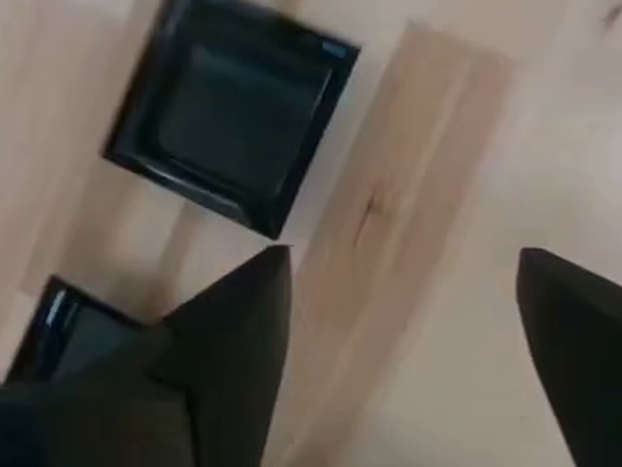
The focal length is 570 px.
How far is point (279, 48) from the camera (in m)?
0.177
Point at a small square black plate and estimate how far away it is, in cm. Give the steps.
Position in the image: (238, 83)
Endpoints: (188, 198), (269, 11)
Span in the image = sqrt((269 - 188)**2 + (198 - 11)**2) = 204 px
Physical span ~ 6.3 cm
Depth = focal length * physical span / span in the image = 570 * 6.3 / 204 = 17.6 cm
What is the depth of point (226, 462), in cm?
7.0
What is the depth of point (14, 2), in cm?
19.7
